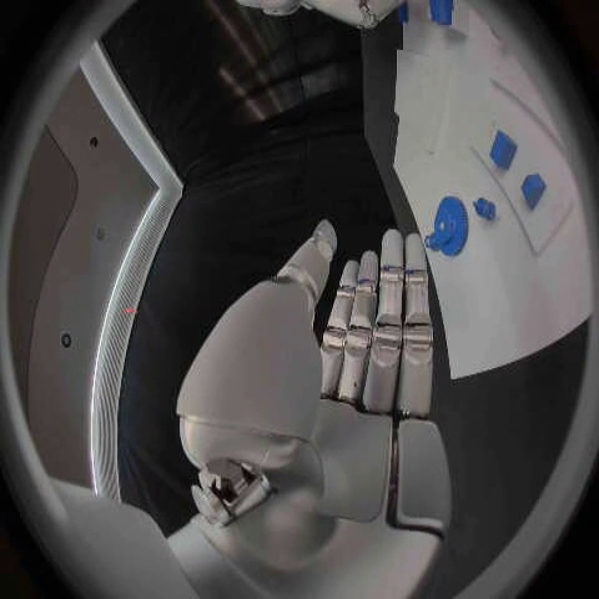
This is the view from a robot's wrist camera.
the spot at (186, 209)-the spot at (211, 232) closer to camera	spot at (211, 232)
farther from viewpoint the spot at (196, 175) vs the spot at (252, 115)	spot at (196, 175)
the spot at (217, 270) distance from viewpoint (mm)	927
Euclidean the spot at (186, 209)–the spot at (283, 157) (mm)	1015
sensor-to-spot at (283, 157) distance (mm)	1153
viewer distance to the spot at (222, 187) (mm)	1243
